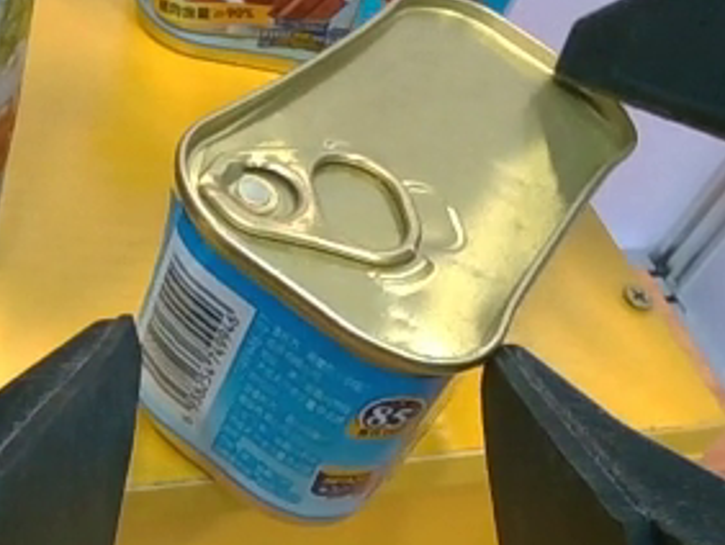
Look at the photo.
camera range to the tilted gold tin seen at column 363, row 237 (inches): 5.7
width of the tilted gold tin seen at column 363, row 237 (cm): 5.4
